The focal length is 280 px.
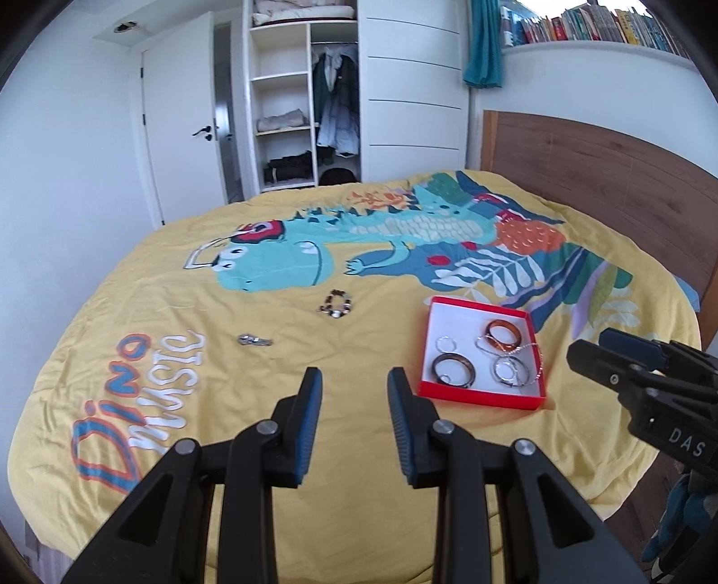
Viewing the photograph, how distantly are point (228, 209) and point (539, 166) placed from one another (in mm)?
1528

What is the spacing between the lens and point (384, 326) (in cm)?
51.5

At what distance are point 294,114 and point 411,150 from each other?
32.04 inches

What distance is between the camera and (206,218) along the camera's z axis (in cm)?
113.6

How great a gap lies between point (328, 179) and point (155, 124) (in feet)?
5.159

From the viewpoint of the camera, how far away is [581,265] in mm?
550

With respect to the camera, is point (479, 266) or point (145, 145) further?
point (145, 145)

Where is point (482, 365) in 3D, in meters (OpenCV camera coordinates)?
(0.212, 0.125, 0.428)

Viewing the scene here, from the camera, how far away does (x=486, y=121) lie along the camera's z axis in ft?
4.282

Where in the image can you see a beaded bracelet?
[335,304]

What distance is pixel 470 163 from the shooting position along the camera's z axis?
1690mm

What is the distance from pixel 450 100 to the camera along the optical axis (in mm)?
1434

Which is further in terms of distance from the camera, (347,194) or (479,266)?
(347,194)

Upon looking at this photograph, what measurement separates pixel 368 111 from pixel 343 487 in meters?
1.749

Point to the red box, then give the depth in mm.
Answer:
(483,396), 350 mm

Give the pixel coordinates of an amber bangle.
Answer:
[506, 335]

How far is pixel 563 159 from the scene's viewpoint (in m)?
0.870

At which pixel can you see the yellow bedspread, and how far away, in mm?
(359, 450), 316 mm

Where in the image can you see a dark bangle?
(454, 370)

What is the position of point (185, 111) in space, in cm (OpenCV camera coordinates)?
(-124.8, -132.8, 139.3)

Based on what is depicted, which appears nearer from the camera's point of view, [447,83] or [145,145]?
[447,83]

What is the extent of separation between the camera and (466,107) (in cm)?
147.2
